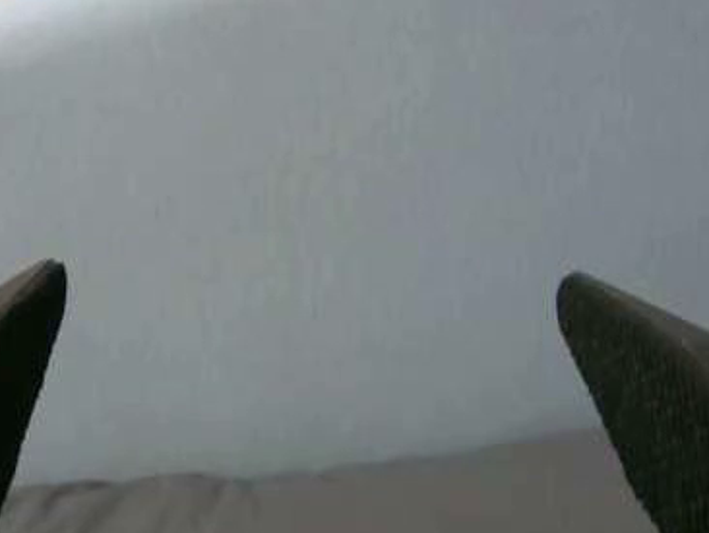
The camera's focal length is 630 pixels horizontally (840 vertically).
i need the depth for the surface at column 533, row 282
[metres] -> Approx. 0.540 m.
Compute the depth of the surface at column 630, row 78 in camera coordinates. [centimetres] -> Approx. 49.1 cm.
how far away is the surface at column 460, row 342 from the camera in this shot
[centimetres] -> Approx. 55.7 cm.
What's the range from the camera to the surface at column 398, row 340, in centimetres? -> Approx. 55.6 cm.
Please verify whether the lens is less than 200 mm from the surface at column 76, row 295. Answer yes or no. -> No.
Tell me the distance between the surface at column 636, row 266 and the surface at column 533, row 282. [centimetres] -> Approx. 7.7 cm.
